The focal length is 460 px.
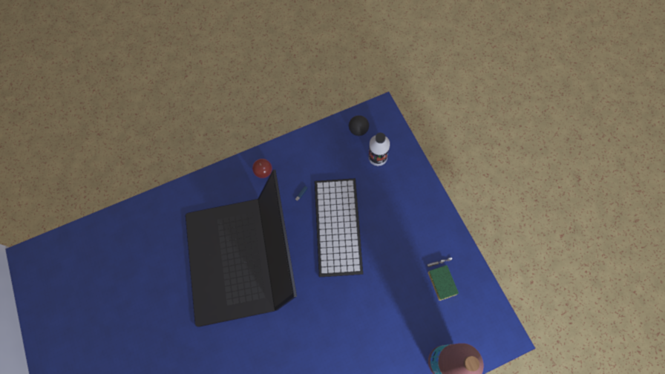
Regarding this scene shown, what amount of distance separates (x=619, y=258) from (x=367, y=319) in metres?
1.489

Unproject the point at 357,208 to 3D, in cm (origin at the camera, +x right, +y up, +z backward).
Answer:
(7.6, -6.7, -141.1)

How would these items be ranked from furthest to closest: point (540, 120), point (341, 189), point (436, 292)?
point (540, 120) → point (341, 189) → point (436, 292)

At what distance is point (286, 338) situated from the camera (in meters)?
1.300

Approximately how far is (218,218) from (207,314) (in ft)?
0.936

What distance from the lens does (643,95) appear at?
2432 millimetres

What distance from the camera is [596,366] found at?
6.508 ft

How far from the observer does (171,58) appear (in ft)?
8.597

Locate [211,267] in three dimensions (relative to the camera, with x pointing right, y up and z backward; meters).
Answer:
(-0.358, -0.239, -1.366)

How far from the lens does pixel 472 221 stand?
2.227m

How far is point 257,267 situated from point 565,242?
1.554 metres

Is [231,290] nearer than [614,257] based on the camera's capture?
Yes

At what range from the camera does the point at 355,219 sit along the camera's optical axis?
140.0cm

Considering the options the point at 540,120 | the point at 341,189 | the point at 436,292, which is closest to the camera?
the point at 436,292

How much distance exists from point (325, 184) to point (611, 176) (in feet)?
5.380

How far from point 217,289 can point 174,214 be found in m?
0.280

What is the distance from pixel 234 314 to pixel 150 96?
5.457 feet

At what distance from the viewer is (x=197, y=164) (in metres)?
2.385

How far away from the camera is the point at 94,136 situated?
246.3 centimetres

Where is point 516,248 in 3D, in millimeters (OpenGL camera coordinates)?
(871, -289, -2174)

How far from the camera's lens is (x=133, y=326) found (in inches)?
52.25

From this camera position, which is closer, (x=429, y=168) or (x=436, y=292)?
(x=436, y=292)

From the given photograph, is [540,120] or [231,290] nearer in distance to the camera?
[231,290]
